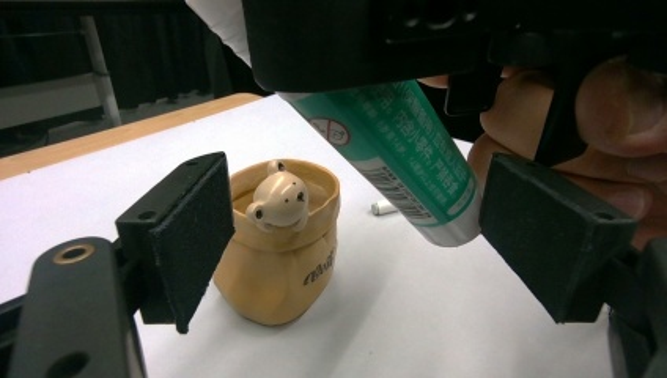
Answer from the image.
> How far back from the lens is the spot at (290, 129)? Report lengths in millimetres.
Roughly 486 mm
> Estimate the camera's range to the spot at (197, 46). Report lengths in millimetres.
Roughly 2439 mm
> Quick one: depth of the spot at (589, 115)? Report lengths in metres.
Roughly 0.068 m
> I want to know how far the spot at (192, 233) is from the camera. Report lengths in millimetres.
Roughly 88 mm
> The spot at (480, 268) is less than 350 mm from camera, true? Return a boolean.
True
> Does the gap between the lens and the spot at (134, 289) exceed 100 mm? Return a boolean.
False
